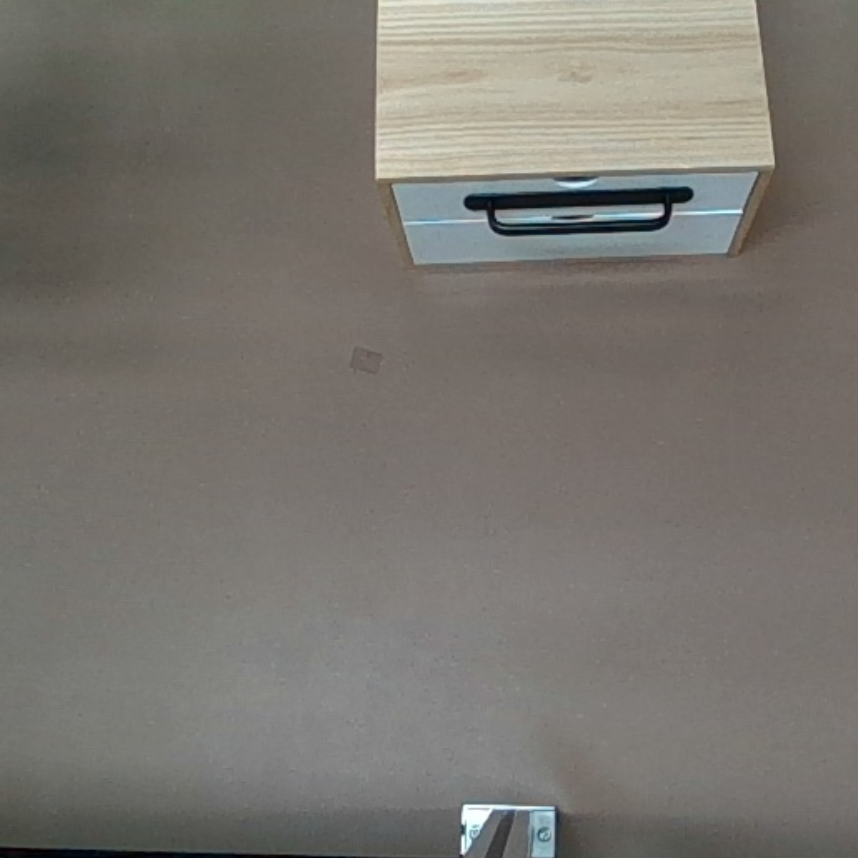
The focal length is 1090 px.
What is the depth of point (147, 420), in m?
1.087
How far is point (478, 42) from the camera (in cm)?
98.2
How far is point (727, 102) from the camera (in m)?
0.961
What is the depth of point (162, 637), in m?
1.025
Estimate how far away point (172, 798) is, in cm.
97.4
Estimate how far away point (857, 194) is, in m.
1.171
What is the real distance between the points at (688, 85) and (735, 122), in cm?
5.4
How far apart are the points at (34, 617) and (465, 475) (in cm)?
42.7
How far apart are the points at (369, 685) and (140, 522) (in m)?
0.274
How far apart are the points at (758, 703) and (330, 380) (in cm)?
51.9
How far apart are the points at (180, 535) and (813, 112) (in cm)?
80.1
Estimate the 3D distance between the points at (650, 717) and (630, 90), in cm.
57.0
